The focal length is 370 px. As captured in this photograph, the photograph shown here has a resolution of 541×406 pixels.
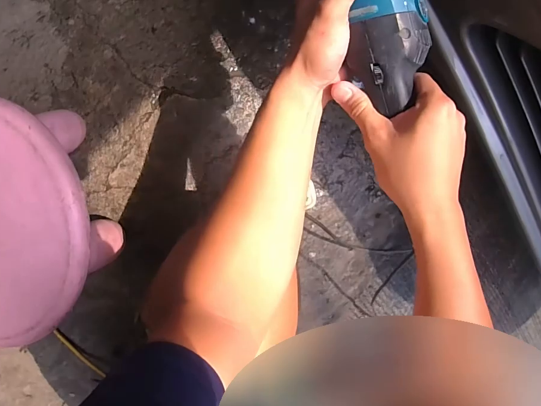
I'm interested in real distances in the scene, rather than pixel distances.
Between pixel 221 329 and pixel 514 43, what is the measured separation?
45.6cm

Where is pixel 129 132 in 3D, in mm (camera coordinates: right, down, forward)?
(-243, -121, 595)

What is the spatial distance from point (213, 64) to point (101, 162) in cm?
26.3

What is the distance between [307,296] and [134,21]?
0.651 metres

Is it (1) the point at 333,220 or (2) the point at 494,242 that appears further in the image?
(2) the point at 494,242

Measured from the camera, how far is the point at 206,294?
0.313m

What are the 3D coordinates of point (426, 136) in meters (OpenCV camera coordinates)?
(0.123, -0.051, 0.268)

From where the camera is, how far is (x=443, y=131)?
26.7cm

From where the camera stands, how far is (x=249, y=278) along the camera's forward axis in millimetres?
325

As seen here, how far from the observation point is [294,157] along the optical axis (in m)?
0.325

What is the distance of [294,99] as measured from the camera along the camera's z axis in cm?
30.6

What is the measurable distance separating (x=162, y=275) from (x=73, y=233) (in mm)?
150

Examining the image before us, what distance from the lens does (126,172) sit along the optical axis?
60.2 centimetres

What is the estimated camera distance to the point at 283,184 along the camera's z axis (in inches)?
12.81

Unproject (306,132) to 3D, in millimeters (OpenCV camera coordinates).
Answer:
(32, -63, 325)

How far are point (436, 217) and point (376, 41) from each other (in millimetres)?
149

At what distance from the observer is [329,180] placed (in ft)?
2.308

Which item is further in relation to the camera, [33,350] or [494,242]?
[494,242]

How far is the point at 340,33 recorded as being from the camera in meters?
0.271

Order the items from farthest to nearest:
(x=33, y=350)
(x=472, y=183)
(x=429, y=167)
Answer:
1. (x=472, y=183)
2. (x=33, y=350)
3. (x=429, y=167)

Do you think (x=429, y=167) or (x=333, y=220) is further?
(x=333, y=220)

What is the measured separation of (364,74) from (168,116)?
1.350 feet

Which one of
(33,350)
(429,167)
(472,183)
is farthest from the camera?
(472,183)
